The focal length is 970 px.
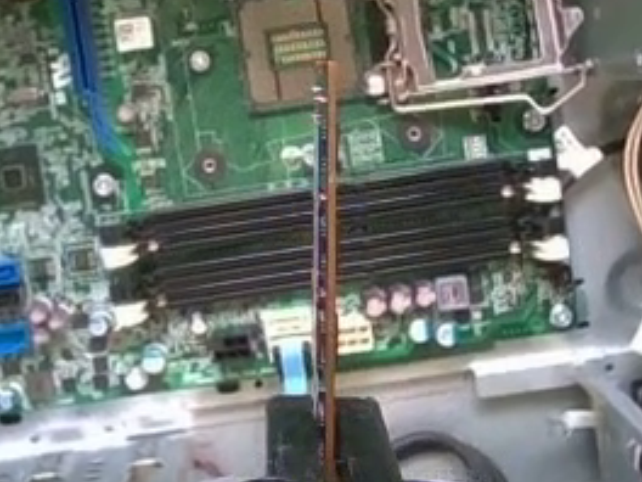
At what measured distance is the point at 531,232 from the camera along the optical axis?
341 mm

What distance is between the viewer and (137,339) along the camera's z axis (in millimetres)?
357

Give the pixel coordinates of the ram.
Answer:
(319,239)

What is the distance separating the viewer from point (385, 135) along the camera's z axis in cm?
34.8

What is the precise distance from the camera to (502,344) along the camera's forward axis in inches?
14.77

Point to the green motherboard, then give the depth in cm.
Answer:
(205, 23), 33.8 cm

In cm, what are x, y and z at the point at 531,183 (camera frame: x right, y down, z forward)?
(7.2, -2.0, 33.8)

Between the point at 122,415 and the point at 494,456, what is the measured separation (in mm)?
144

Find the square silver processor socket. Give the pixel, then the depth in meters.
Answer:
(305, 32), 0.339 meters

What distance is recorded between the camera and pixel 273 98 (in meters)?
0.341

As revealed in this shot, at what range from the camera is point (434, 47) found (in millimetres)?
343

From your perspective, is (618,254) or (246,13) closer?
(246,13)

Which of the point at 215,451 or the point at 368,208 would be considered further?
the point at 215,451

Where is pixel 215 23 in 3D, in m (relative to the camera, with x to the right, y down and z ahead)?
(-0.038, -0.078, 0.338)

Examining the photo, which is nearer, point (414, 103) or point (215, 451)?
point (414, 103)

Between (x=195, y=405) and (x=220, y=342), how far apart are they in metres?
0.038

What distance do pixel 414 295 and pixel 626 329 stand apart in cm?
8.6

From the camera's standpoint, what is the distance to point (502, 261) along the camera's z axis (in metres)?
0.357

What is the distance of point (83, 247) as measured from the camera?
350 mm

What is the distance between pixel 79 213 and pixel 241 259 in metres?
0.062
